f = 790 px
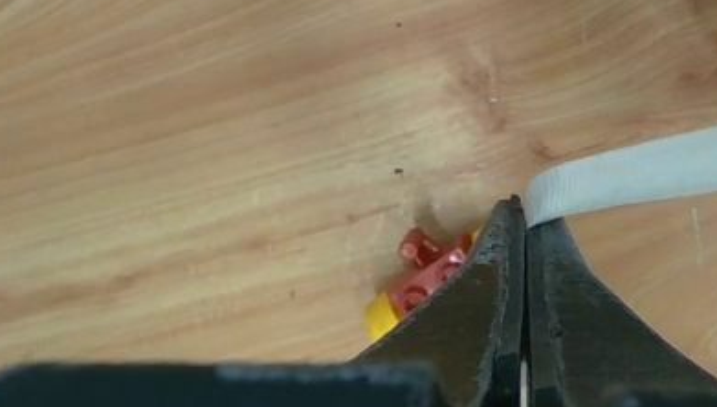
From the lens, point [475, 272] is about 10.6 centimetres away.
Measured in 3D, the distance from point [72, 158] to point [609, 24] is 20.8 centimetres.
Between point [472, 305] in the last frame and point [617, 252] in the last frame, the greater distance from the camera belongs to point [617, 252] in the last frame.
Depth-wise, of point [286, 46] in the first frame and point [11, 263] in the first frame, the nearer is point [286, 46] in the first frame.
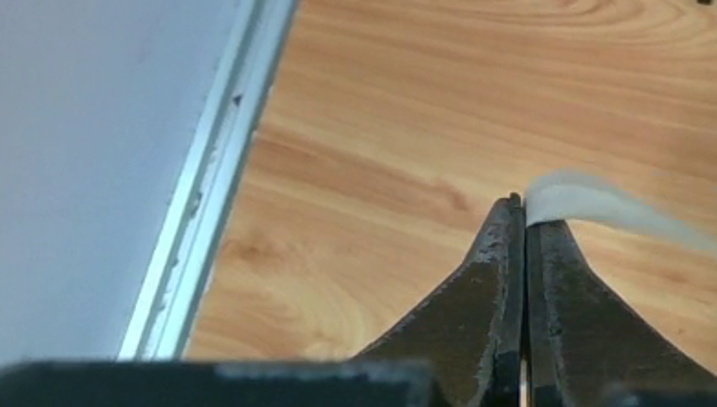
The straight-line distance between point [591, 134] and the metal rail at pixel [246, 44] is 19.4 centimetres.
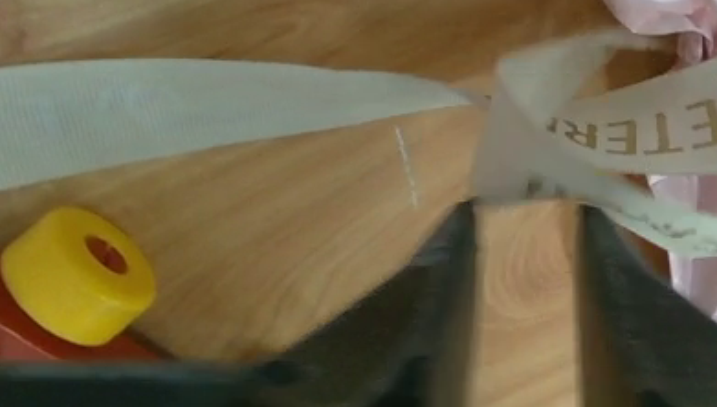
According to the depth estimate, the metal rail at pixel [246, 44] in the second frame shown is 44.4 centimetres from the camera.
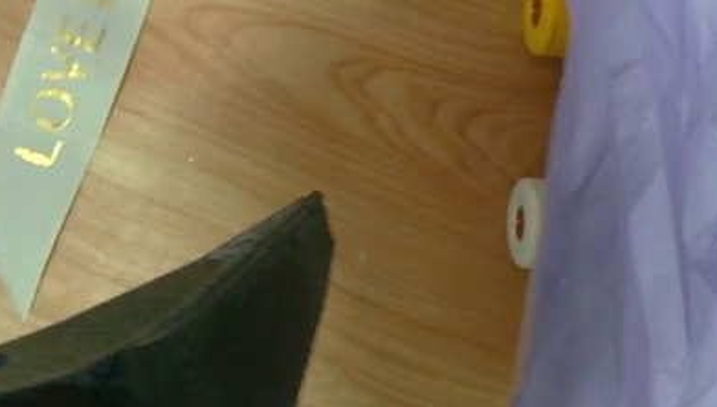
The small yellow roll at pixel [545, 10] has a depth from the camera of 22.3 centimetres.
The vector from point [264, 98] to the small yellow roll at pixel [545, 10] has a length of 8.4 centimetres.
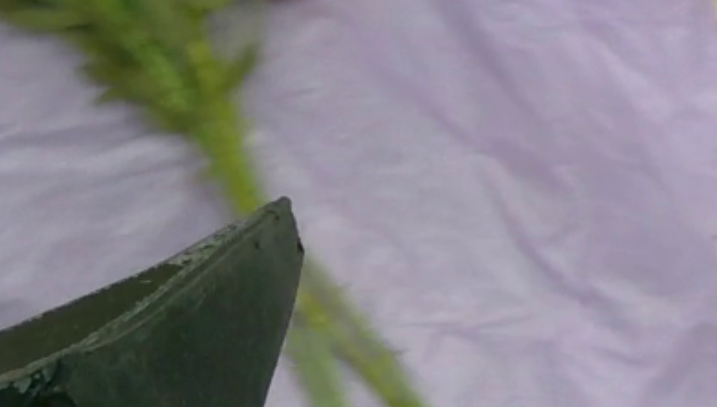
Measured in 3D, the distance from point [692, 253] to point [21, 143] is 37.2 centimetres.
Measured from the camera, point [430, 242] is 43.4 centimetres away.
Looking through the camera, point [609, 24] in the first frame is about 26.9 centimetres away.
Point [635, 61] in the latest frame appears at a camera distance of 51.0 centimetres.
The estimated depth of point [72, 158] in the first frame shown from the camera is 32.8 centimetres.
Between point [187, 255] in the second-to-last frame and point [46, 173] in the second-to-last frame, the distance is 4.2 centimetres.
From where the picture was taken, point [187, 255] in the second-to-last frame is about 23.8 centimetres away.
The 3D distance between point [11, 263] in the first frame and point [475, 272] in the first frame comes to 27.9 centimetres.
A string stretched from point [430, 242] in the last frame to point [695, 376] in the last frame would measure 17.6 centimetres.
